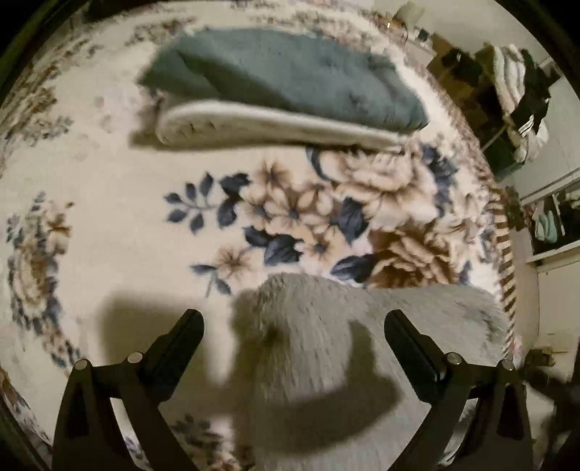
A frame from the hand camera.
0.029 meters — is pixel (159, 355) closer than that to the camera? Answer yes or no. No
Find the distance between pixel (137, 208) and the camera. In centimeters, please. 19.5
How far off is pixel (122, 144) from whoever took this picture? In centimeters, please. 20.3
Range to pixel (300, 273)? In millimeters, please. 215
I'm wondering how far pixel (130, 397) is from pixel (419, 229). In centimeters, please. 32.1
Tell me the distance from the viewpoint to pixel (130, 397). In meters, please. 0.042
